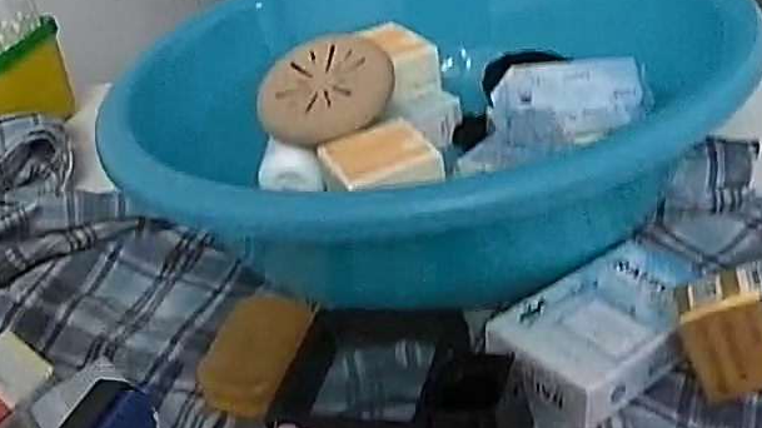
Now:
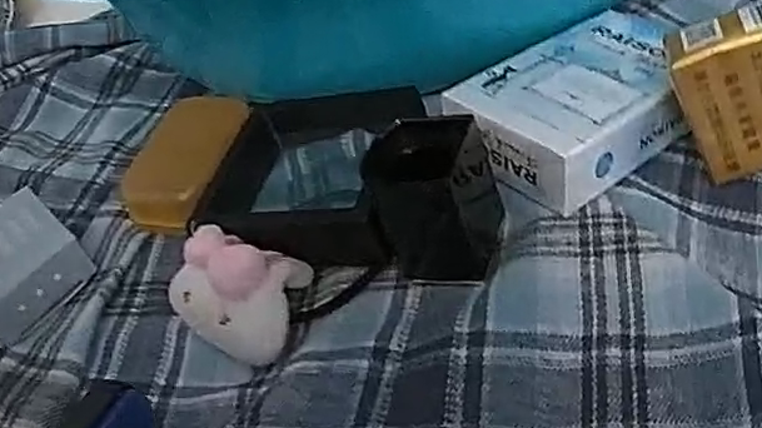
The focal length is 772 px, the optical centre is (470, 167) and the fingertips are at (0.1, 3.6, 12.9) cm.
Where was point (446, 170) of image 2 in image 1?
[489, 395]
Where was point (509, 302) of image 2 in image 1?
out of view
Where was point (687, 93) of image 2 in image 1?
[690, 337]
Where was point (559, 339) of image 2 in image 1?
out of view
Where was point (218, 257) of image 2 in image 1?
out of view
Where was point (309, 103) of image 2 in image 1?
[366, 313]
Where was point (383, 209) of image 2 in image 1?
out of view
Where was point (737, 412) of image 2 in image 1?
out of view
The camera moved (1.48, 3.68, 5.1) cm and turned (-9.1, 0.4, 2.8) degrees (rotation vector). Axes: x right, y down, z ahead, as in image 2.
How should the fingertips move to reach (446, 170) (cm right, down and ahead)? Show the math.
In image 1: (489, 395)
Lens distortion: too large to triangulate
Depth ≈ 22.4 cm
Right of the camera = (x - centre x) * depth / focal length = (446 - 470) * 22.4 / 772 = -0.7 cm
Down from the camera = (y - centre y) * depth / focal length = (170 - 167) * 22.4 / 772 = 0.1 cm
Offset = (right, down, depth) - fingertips = (-0.7, 0.1, 22.4) - (0.1, 3.6, 12.9) = (-0.8, -3.5, 9.5) cm
Would the fingertips close on that exact spot? no
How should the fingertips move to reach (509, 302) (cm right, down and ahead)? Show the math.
In image 1: out of view, so can't triangulate
Depth ≈ 21.0 cm
Right of the camera = (x - centre x) * depth / focal length = (509 - 470) * 21.0 / 772 = 1.1 cm
Down from the camera = (y - centre y) * depth / focal length = (302 - 167) * 21.0 / 772 = 3.7 cm
Offset = (right, down, depth) - fingertips = (1.1, 3.7, 21.0) - (0.1, 3.6, 12.9) = (1.0, 0.1, 8.1) cm
Would the fingertips close on that exact spot? no
